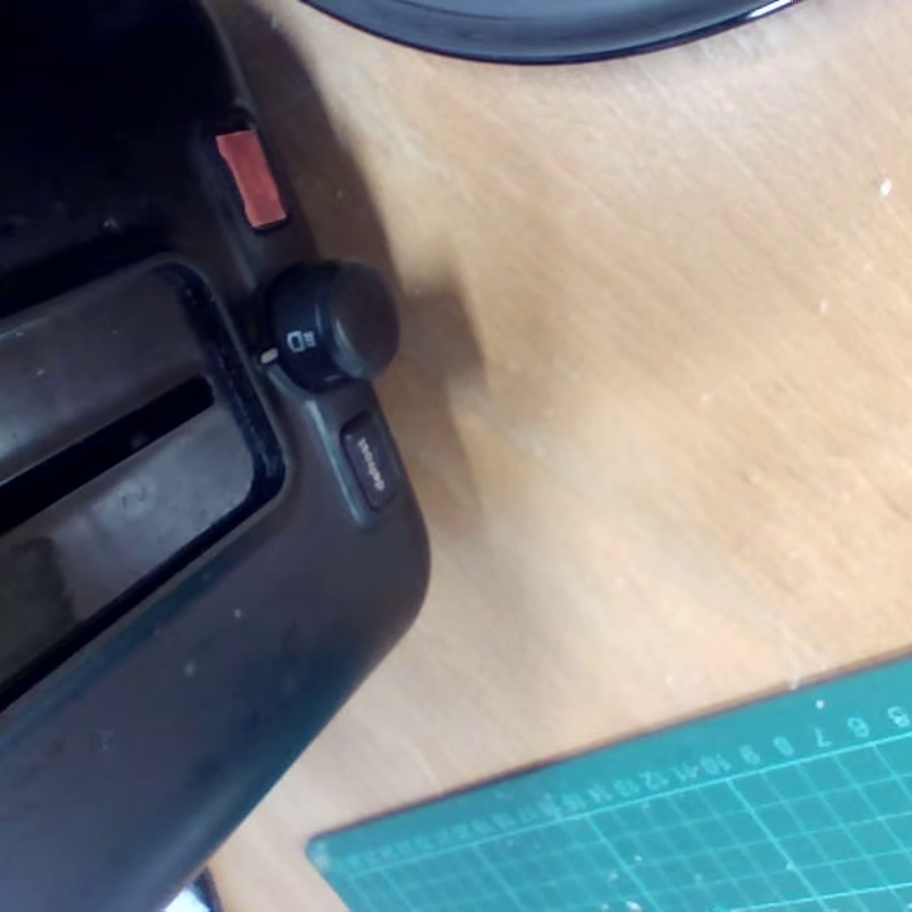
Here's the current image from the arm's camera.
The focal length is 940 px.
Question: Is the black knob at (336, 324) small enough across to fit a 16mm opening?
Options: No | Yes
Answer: No

